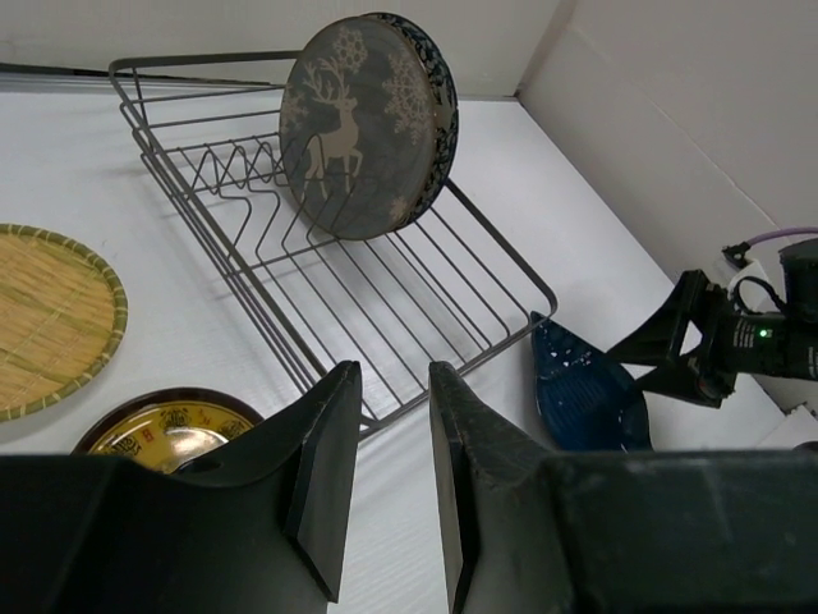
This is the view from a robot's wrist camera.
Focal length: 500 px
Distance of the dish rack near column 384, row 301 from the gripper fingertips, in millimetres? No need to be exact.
396 millimeters.

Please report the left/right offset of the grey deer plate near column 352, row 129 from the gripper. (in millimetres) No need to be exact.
54 millimeters left.

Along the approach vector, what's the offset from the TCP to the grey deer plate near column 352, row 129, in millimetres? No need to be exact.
379 millimeters.

